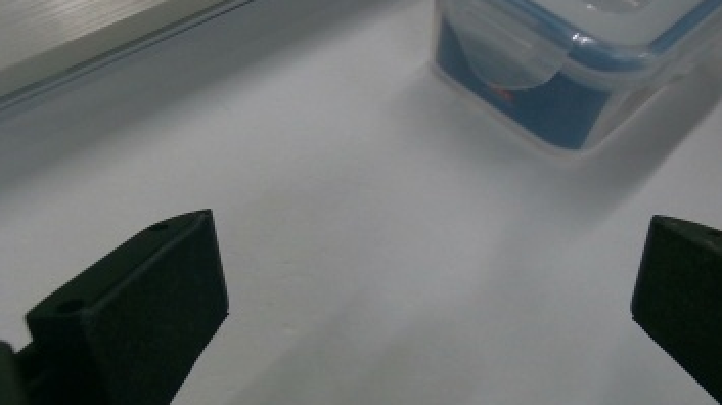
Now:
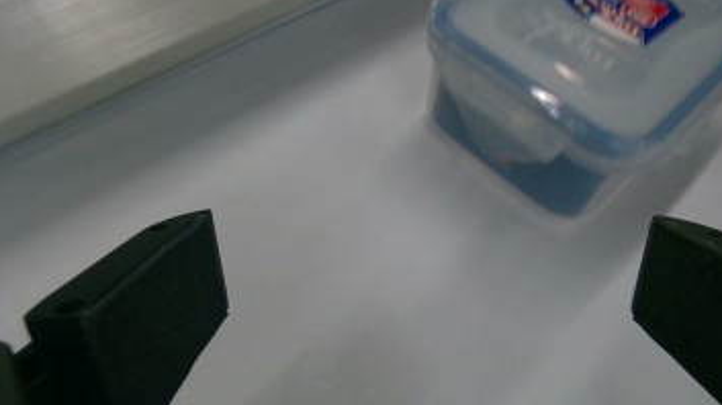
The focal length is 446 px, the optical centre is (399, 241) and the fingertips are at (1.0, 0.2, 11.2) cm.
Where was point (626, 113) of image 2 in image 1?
[624, 27]
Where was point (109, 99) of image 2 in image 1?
[95, 62]
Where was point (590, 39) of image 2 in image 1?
out of view
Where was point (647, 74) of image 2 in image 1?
out of view
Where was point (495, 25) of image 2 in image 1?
out of view
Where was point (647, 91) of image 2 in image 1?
[647, 7]
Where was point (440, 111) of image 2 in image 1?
[443, 51]
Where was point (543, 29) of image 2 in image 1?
out of view
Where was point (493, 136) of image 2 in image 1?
[493, 63]
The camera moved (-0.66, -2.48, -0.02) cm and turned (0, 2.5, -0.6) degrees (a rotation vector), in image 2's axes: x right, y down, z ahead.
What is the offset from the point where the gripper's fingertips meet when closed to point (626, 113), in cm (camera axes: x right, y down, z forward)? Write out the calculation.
In image 1: (624, 27)
Lens distortion: small
Corrected for the turn = (624, 27) rotated by (0, -2.5, 0.6) degrees = (602, 34)
Disparity in y = 34 − 113 = -79 px
Pixels from centre = 34 − 241 = -207 px
Depth = (focal length × move down − pixels from centre × move ahead) / disparity = (446 × (-2.48) − (-207) × (-0.02)) / (-79) = (-1106.08 − 4.14) / (-79) = -1110.22 / (-79) = 14.1 cm
Right of the camera = (x − centre x) × depth / focal length = (626 − 399) × 14.1 / 446 = 7.2 cm
Down from the camera = (y − centre y) × depth / focal length = (113 − 241) × 14.1 / 446 = -4.0 cm
From the fingertips = (right, down, depth) − fingertips = (7.2, -4.0, 14.1) − (1.0, 0.2, 11.2) = (6.2, -4.2, 2.9) cm
Between the fingers? no
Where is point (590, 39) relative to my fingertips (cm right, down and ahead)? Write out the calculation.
In image 1: out of view, so can't triangulate
Estimated depth ≈ 15.1 cm
Right of the camera = (x − centre x) × depth / focal length = (590 − 399) × 15.1 / 446 = 6.5 cm
Down from the camera = (y − centre y) × depth / focal length = (39 − 241) × 15.1 / 446 = -6.8 cm
From the fingertips = (right, down, depth) − fingertips = (6.5, -6.8, 15.1) − (1.0, 0.2, 11.2) = (5.5, -7.0, 3.9) cm
Between the fingers? no
